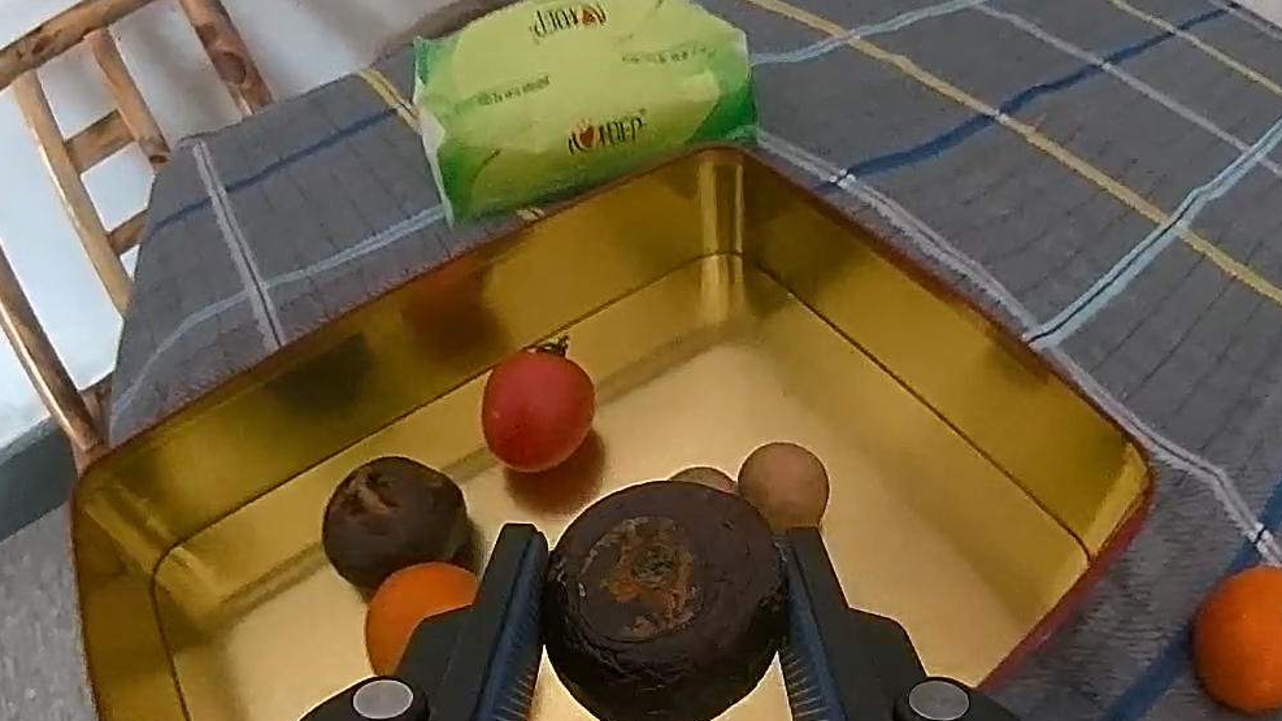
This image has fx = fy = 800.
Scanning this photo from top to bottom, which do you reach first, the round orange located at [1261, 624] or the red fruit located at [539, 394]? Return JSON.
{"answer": "the red fruit"}

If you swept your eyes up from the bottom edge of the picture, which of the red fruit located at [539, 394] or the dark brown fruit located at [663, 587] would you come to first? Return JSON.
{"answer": "the dark brown fruit"}

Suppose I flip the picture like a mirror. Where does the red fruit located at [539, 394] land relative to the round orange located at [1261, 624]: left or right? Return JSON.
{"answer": "right"}

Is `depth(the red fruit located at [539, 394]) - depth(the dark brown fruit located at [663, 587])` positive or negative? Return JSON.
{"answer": "positive"}

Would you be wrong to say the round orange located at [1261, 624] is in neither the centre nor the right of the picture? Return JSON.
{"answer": "yes"}

